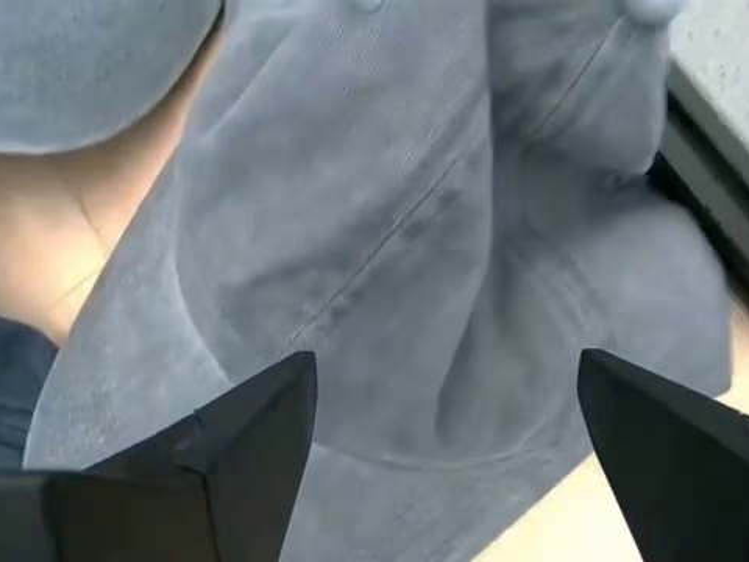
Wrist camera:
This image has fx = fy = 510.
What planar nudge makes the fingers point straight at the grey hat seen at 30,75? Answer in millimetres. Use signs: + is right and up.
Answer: [-118, +61]
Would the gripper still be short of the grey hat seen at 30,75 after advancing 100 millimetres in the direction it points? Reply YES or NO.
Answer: NO.
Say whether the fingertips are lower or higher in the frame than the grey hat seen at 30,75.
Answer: Lower.
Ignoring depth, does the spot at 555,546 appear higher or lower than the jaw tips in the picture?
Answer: Lower.
